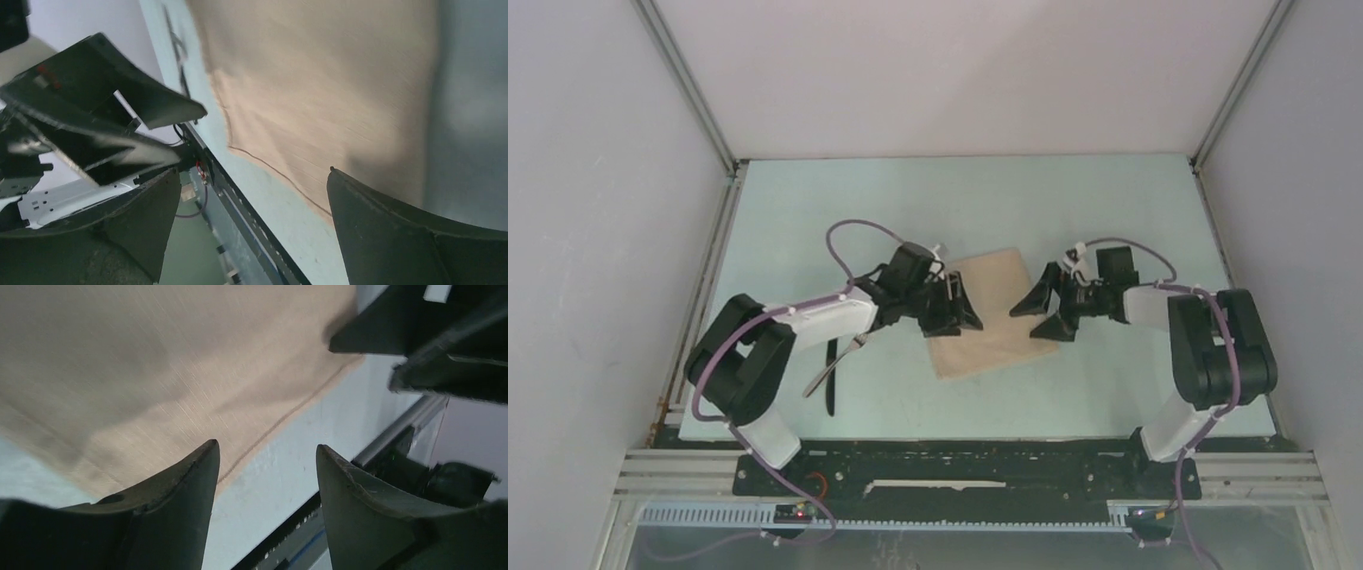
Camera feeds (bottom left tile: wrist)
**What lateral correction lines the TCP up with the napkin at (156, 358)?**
Maybe 60 mm left.

